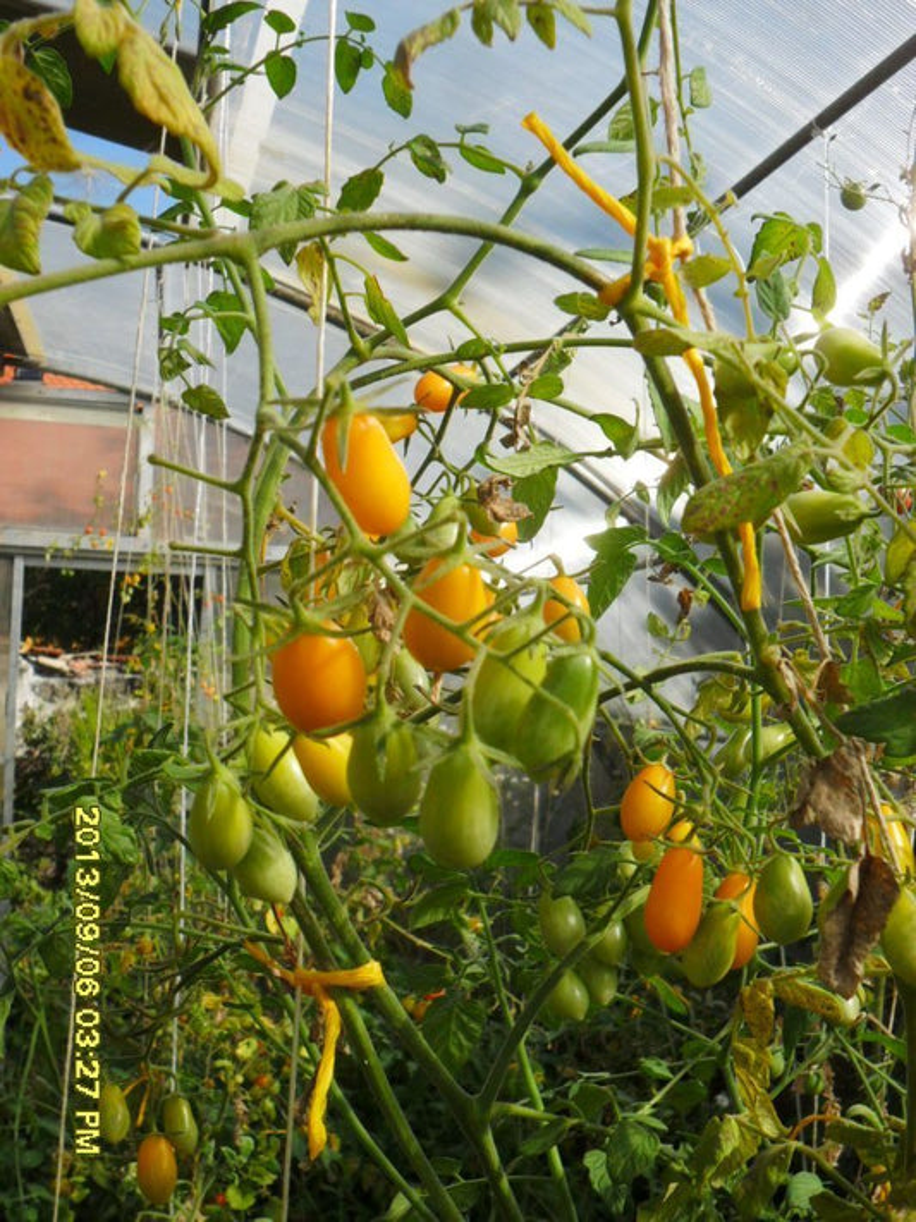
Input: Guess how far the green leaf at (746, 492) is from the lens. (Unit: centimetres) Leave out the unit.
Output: 62.8
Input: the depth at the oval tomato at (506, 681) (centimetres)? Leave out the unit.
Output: 59.9
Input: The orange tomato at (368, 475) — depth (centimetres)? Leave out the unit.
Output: 62.0
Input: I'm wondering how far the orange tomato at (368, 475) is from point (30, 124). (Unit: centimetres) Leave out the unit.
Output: 15.4
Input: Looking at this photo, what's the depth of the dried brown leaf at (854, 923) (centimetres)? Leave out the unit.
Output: 66.3
